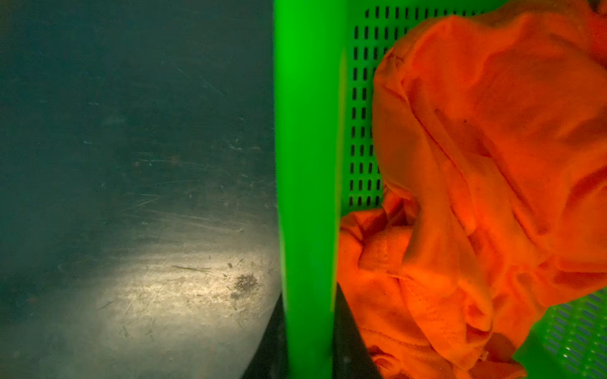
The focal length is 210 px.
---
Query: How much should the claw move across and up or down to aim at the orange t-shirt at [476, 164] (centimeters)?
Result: right by 10 cm and up by 4 cm
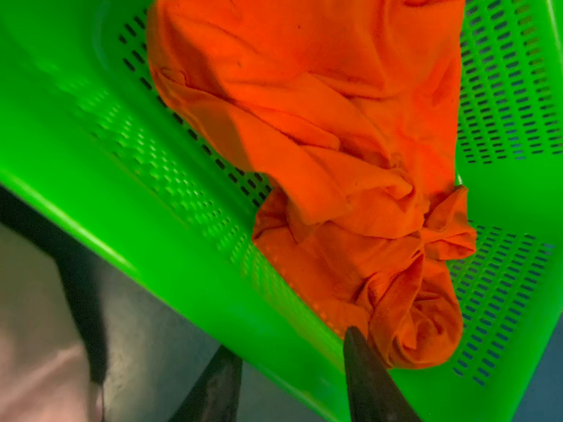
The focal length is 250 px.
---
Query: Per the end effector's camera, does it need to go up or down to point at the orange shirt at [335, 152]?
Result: up
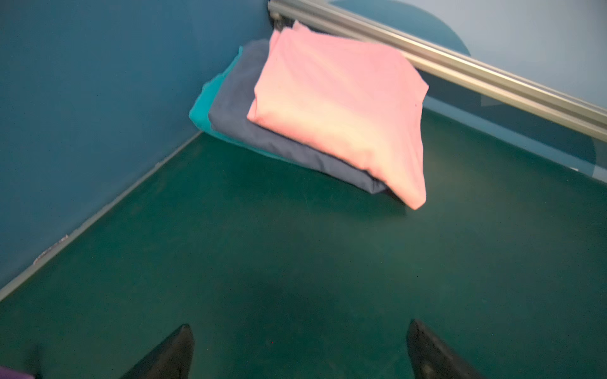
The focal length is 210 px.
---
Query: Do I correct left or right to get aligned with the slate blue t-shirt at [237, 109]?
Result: left
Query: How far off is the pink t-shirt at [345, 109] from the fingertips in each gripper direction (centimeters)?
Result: right by 5 cm, up by 6 cm and forward by 18 cm
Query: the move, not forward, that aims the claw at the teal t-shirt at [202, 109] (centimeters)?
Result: left by 12 cm and up by 6 cm
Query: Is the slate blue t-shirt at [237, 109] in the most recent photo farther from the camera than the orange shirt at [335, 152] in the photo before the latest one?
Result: yes
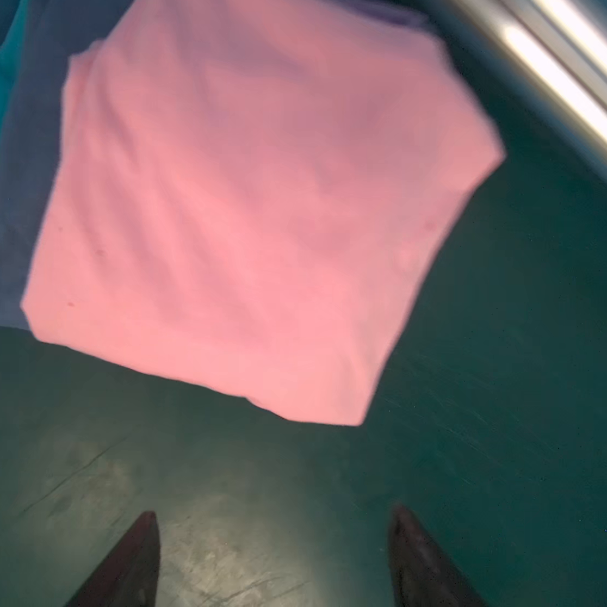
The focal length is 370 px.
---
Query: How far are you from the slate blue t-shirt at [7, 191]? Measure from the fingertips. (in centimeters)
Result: approximately 21 cm
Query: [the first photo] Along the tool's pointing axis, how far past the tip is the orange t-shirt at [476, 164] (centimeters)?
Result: approximately 5 cm
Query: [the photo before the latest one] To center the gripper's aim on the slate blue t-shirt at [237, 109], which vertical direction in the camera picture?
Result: up
